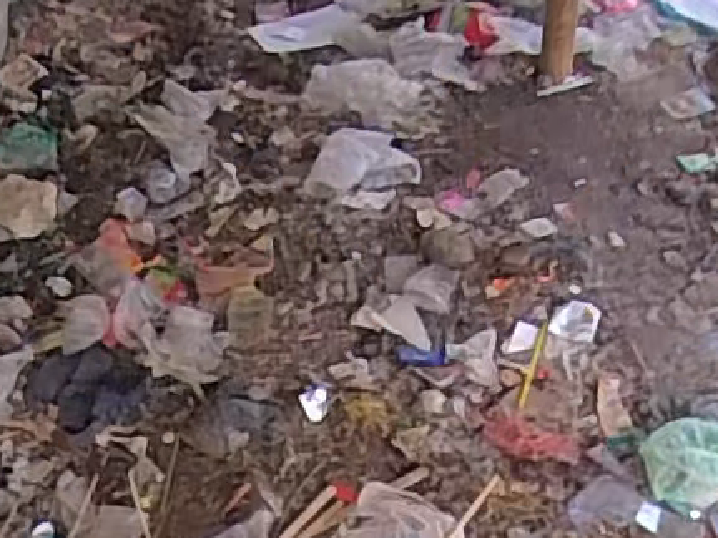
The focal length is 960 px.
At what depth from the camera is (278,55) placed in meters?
2.616

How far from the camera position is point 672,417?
1752 millimetres

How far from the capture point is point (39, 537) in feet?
5.251

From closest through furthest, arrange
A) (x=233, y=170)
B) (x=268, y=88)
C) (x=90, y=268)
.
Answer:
(x=90, y=268) → (x=233, y=170) → (x=268, y=88)

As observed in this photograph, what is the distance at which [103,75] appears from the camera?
8.267 feet

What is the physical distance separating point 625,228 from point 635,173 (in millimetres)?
204

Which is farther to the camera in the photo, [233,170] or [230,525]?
[233,170]

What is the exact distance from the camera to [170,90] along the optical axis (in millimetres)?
2451

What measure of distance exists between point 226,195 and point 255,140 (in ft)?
0.696

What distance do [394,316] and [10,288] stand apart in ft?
2.636

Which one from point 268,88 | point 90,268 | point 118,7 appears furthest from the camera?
point 118,7

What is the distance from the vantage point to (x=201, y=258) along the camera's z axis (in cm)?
203.9

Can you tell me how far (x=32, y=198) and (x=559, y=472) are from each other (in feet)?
4.034

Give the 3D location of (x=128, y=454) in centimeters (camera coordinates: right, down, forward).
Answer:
(-42.0, 33.8, 172.0)

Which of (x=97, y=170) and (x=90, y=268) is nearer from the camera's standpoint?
(x=90, y=268)

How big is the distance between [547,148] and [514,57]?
1.346 ft

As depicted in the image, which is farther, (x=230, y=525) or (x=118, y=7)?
(x=118, y=7)

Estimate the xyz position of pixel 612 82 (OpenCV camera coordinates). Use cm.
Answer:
(64.0, -48.0, 254.9)

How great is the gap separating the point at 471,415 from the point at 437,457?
4.38 inches

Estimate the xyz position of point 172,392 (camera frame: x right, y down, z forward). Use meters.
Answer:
(-0.354, 0.234, 1.793)

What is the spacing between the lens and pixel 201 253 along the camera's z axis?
204.7 centimetres

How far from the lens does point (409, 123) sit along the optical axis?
2363 millimetres

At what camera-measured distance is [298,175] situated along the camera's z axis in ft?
7.326
